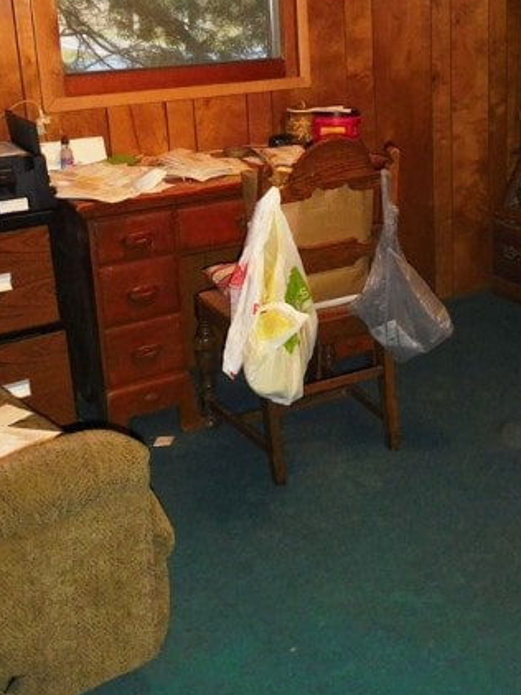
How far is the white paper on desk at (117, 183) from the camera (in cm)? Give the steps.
Edge pixels: (50, 182), (167, 183)
Actual size: about 35.9 cm
Size in the image = sqrt((167 - 50)^2 + (183 - 182)^2) = 117 px
Focal length: about 930 px
Depth = focal length * actual size / size in the image = 930 * 35.9 / 117 = 285.4 cm
